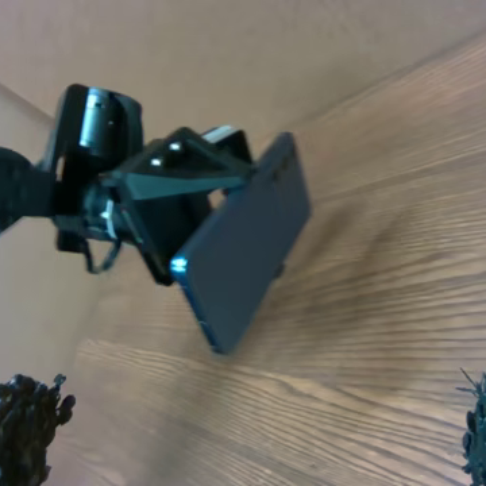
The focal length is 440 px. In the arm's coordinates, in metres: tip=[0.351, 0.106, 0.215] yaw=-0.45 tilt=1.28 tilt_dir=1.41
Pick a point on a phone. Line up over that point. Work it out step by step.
Phone: pixel (227, 262)
Where the gripper would land: right of the image
Offset right in the image ≈ -0.091 m
Offset up in the image ≈ 0.127 m
Image right, in the arm's axes = (cos(yaw), sin(yaw)) = (cos(-0.45), sin(-0.45)) = (0.900, -0.435)
Image up, in the arm's axes = (-sin(yaw), cos(yaw)) = (0.435, 0.900)
Move = offset right * image right + offset up * image up = -0.091 * (0.900, -0.435) + 0.127 * (0.435, 0.900) = (-0.027, 0.154) m
Target = tip + move = (0.351, 0.106) + (-0.027, 0.154) = (0.324, 0.260) m
Length of the move = sqrt((-0.027)^2 + 0.154^2) = 0.156 m
Lined up before moving (within 0.02 m)? 0.156 >= 0.02, so no
